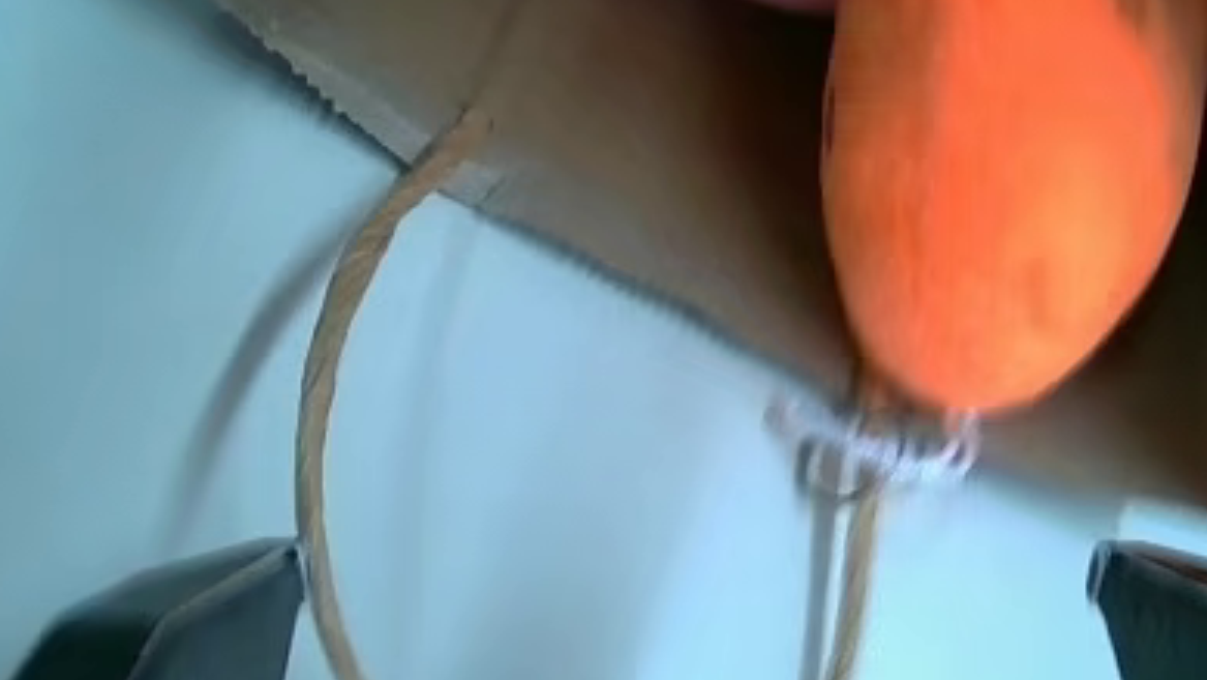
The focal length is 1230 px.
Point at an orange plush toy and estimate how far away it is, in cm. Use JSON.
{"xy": [1025, 10], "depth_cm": 15.2}
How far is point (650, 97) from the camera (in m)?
0.181
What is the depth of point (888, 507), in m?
0.197
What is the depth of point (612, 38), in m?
0.180
